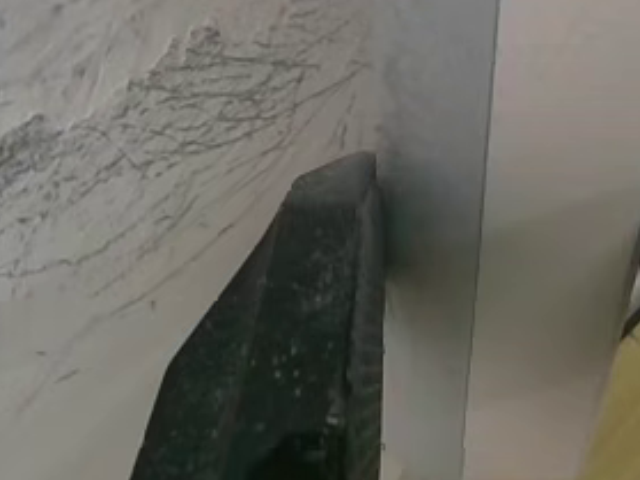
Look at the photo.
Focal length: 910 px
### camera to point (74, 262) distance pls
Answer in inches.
5.6 inches

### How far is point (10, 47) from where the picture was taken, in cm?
11.2 centimeters

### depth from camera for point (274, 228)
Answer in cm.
8.3 centimeters

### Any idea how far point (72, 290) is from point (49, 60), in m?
0.043 meters

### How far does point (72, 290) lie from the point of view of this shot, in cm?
14.7 centimeters

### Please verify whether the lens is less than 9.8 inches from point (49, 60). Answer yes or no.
yes

